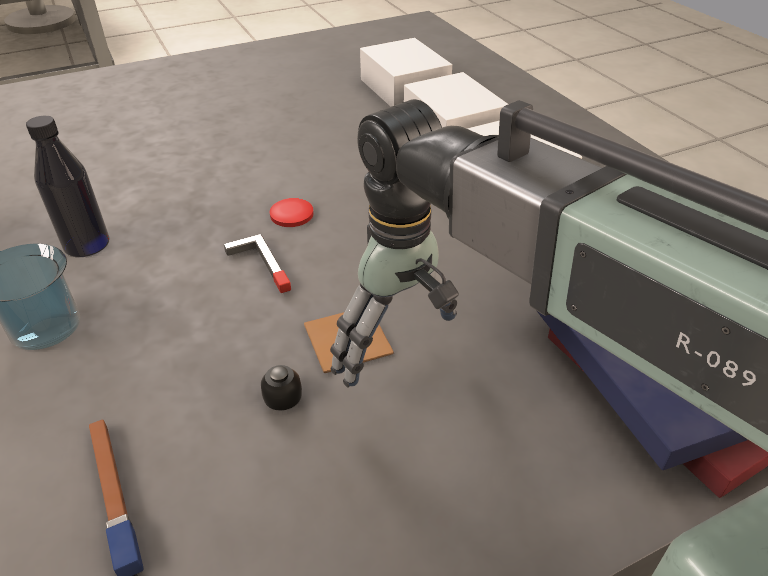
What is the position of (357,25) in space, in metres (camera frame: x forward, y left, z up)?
(1.646, 0.067, 0.665)

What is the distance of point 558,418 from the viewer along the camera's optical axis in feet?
2.38

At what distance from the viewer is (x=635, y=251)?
14.18 inches

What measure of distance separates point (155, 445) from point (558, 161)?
512mm

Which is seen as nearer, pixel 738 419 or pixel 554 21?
pixel 738 419

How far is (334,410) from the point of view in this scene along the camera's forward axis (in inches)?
28.91

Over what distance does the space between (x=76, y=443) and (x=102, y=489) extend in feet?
0.28

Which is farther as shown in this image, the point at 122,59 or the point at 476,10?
the point at 476,10

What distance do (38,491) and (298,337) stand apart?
1.066ft

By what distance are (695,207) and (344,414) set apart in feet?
1.49

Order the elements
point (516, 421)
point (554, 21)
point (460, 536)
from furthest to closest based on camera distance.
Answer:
point (554, 21) → point (516, 421) → point (460, 536)

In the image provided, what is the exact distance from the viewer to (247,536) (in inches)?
24.49

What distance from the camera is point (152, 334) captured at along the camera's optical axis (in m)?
0.83

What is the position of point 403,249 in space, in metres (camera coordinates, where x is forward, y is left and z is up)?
(0.617, -0.019, 0.037)

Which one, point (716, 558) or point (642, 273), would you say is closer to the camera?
point (642, 273)

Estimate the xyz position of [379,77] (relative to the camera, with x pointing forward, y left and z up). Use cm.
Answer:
(130.8, 0.9, 42.4)

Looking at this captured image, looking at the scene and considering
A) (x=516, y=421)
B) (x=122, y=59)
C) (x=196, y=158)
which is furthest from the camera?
(x=122, y=59)

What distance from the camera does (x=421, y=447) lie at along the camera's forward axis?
2.286ft

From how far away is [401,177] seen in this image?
1.750 ft

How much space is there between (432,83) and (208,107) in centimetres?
45.1

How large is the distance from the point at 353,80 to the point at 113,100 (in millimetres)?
496

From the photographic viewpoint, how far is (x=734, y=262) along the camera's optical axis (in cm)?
34.2

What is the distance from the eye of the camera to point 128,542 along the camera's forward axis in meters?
0.59
